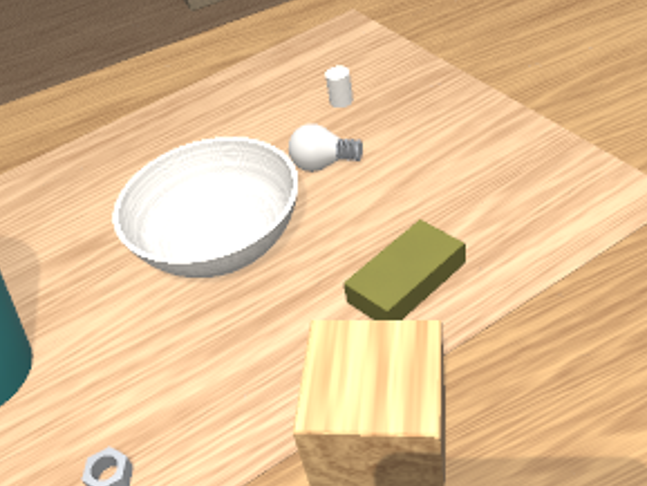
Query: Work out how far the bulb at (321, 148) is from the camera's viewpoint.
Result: 46.6 cm
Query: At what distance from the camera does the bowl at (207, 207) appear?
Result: 46.8 cm
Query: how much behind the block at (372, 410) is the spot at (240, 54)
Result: 32.4 cm
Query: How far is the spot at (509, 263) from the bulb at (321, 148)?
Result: 13.6 cm
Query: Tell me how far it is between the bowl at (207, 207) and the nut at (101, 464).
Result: 17.9 cm
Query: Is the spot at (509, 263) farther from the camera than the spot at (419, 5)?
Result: no
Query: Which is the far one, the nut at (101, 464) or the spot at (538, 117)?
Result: the spot at (538, 117)
